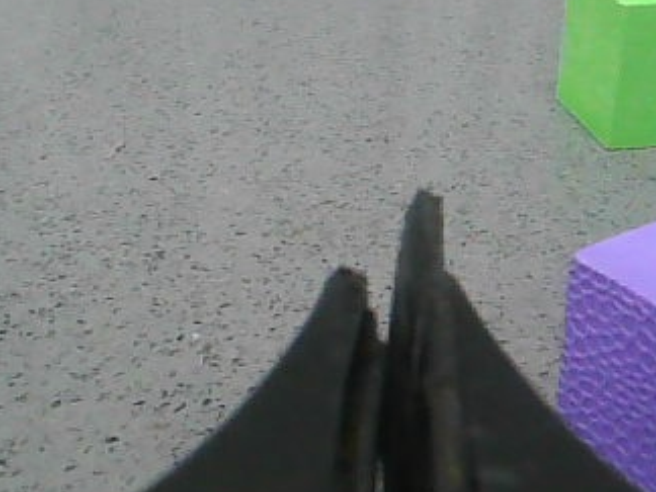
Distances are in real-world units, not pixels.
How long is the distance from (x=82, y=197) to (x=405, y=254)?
0.840 ft

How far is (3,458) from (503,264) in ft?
0.511

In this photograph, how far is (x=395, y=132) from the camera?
0.416 metres

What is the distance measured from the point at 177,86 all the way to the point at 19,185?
0.113m

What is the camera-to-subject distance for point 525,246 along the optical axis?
0.330 metres

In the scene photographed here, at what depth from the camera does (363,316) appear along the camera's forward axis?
111 mm

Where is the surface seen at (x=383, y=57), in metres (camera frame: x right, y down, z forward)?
(0.028, -0.096, 0.501)

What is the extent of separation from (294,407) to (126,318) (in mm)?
215

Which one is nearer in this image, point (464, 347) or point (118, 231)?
point (464, 347)

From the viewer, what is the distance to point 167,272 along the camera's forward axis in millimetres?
318

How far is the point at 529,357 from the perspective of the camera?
0.905 ft

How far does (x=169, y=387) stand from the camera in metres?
0.267

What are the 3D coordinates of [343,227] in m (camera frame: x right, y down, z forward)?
(0.005, -0.006, 0.342)

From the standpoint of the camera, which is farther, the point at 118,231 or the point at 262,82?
the point at 262,82

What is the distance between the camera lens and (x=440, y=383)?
0.093m

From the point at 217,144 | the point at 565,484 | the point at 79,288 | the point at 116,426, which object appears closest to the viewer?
the point at 565,484

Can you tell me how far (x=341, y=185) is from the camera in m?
0.372

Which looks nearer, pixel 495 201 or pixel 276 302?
pixel 276 302

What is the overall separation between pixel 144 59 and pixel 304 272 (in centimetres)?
22.3

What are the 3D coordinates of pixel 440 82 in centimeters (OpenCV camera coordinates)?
(5.4, -7.9, 47.1)

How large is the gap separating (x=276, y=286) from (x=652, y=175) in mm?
161

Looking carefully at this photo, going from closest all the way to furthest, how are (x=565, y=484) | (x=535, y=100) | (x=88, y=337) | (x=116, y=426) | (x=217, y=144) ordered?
(x=565, y=484), (x=116, y=426), (x=88, y=337), (x=217, y=144), (x=535, y=100)

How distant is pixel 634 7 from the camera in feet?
1.211
